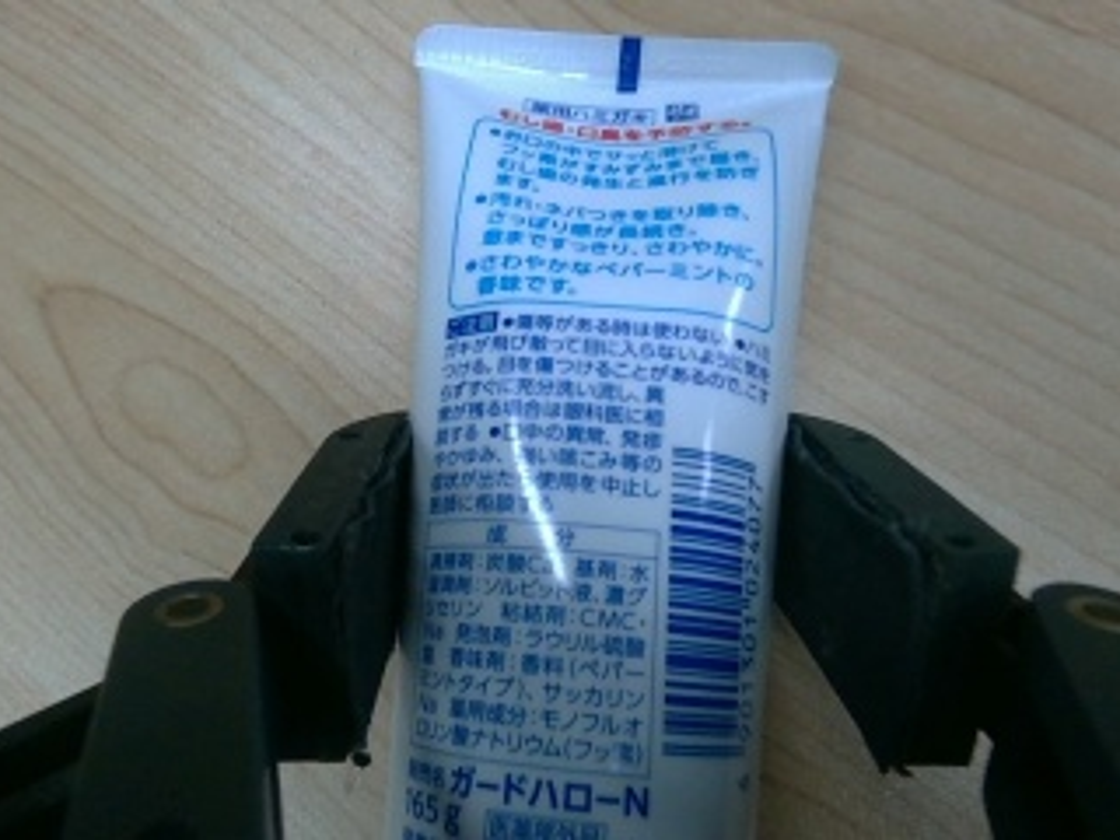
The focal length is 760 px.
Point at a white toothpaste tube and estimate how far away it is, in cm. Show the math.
Location: (624, 148)
Opposite edges: (413, 432), (780, 447)
Size in the image = √((780 − 413)² + (447 − 432)²) = 367 px
Real size ≈ 4.1 cm
Depth = focal length × real size / size in the image = 760 × 4.1 / 367 = 8.5 cm
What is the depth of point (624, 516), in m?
0.077
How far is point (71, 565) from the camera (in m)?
0.116
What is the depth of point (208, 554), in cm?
11.4
